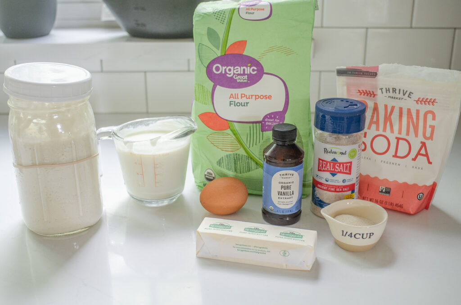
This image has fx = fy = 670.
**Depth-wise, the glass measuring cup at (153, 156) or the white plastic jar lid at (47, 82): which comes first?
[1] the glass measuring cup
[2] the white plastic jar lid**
2

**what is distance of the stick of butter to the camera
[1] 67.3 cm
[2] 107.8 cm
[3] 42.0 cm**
1

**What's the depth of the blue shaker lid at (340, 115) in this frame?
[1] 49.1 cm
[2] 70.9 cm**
2

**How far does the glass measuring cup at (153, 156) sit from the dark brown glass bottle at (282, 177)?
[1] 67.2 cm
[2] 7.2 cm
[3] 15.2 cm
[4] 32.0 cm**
3

